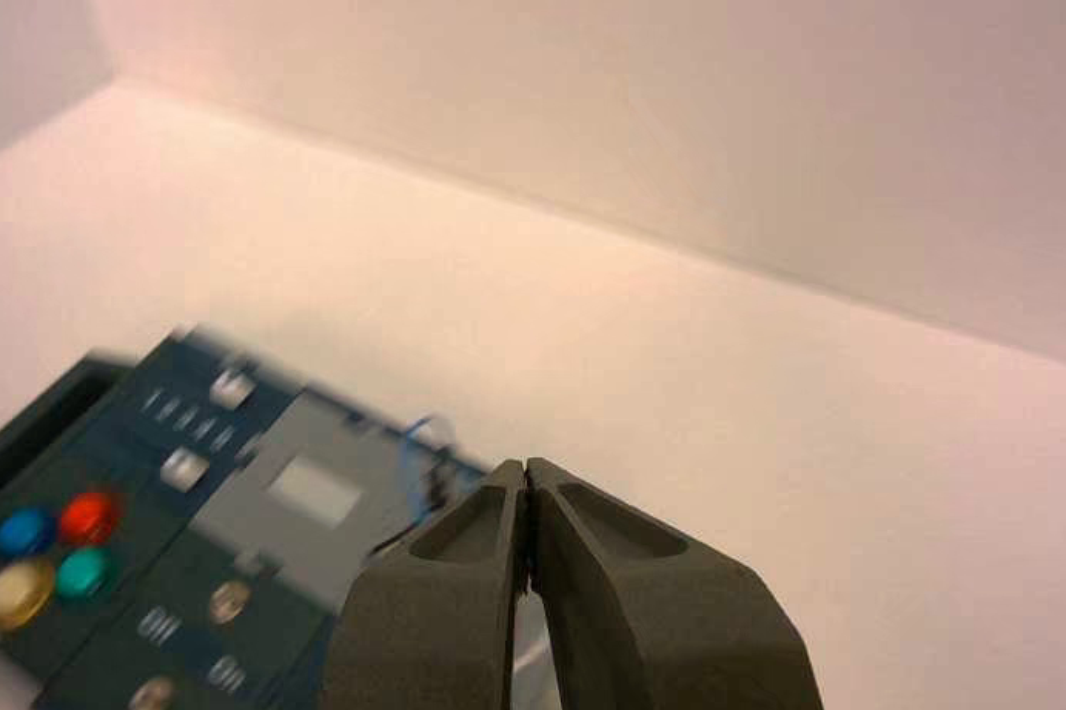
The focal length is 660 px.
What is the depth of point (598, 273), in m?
0.58
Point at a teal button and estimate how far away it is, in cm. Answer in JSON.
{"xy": [87, 565], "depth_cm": 33.4}
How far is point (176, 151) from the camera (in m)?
0.71
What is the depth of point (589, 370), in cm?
52.1
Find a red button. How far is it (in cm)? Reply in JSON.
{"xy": [91, 515], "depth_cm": 35.0}
